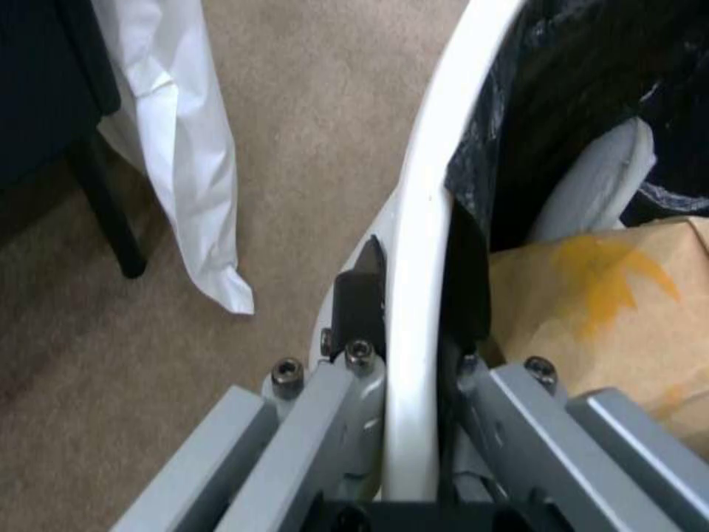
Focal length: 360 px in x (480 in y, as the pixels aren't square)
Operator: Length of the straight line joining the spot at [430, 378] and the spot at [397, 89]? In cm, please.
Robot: Estimated: 61.9 cm.
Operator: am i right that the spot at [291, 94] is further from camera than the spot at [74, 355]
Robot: yes
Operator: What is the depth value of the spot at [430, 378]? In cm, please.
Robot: Approximately 9.2 cm.
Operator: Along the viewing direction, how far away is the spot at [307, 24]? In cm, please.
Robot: Around 67.8 cm.
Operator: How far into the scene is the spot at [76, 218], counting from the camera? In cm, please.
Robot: Approximately 44.3 cm.
